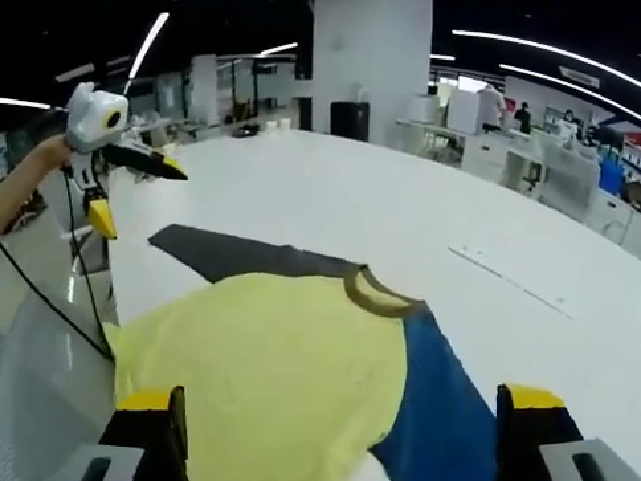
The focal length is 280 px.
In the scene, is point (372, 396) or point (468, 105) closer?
point (372, 396)

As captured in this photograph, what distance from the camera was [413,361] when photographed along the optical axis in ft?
0.977

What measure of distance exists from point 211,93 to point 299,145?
5605 millimetres

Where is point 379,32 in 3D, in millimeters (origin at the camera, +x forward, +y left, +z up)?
(2395, -577, 2297)

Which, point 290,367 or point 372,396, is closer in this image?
point 372,396

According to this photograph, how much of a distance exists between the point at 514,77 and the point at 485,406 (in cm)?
712.9

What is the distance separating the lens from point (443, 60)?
501.0 cm

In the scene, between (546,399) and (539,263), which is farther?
(539,263)

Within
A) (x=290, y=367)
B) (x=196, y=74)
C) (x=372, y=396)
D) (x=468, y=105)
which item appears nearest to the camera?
(x=372, y=396)

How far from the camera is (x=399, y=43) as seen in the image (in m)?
2.511

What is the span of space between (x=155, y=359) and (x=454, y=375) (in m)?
0.379

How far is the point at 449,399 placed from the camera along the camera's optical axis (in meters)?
0.249

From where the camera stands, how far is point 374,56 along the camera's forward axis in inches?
98.29

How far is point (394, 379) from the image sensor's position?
277 mm

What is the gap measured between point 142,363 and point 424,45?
3.782 meters

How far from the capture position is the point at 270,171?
36.66 inches

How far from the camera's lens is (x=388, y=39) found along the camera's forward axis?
2447 millimetres

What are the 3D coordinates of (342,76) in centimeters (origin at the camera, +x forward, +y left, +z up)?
(281.0, -21.2, 188.8)

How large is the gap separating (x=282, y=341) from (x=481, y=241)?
46.8 centimetres

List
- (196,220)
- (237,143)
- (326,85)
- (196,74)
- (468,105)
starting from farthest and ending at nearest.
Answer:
(196,74) → (326,85) → (468,105) → (237,143) → (196,220)

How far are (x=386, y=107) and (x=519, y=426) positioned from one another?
10.391ft

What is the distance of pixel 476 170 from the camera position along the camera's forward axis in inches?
81.04

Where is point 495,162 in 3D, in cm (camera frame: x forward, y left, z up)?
(190.7, -140.9, 67.7)
